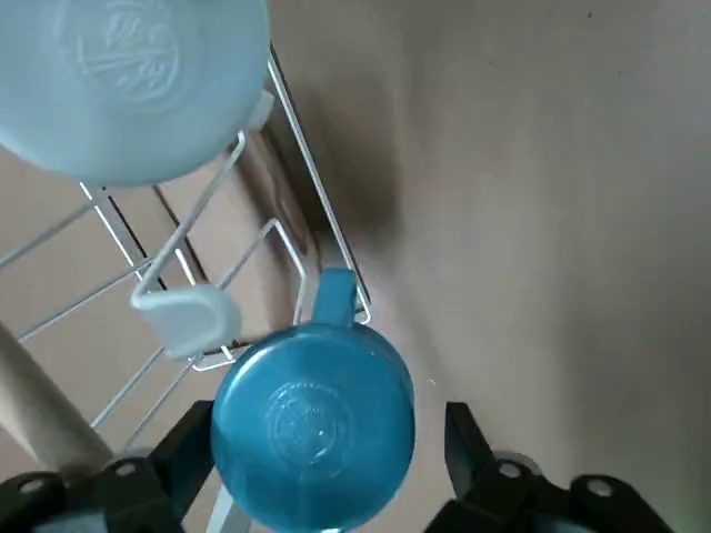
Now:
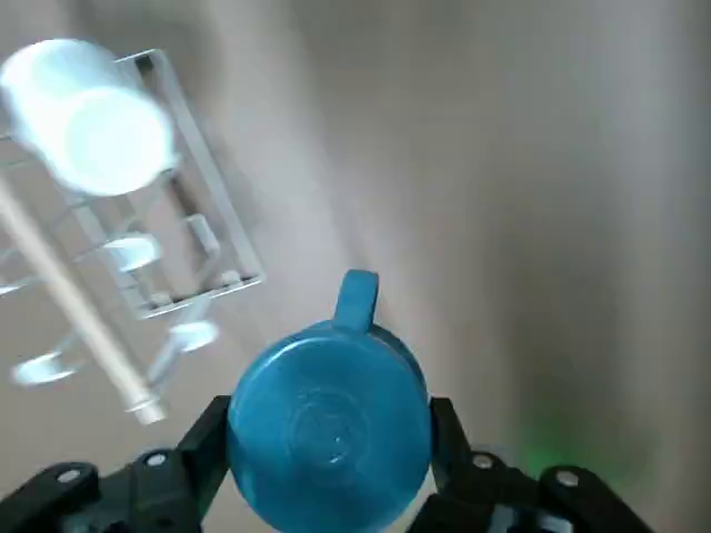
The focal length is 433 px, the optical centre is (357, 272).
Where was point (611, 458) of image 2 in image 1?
out of view
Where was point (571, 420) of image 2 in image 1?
out of view
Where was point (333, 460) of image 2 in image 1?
moved
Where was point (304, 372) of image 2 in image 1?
moved
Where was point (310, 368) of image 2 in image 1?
moved
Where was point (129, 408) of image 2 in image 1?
hidden
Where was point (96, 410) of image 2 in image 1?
hidden
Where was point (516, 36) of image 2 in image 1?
out of view
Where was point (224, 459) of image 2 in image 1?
on the gripper
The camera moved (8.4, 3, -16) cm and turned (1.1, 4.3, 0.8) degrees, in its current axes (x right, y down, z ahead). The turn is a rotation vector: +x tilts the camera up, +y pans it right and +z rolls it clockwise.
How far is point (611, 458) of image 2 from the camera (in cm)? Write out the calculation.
Match in image 1: out of view, so can't triangulate
Depth: about 61.0 cm
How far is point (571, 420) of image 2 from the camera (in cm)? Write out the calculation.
Match in image 1: out of view, so can't triangulate
Depth: about 57.3 cm
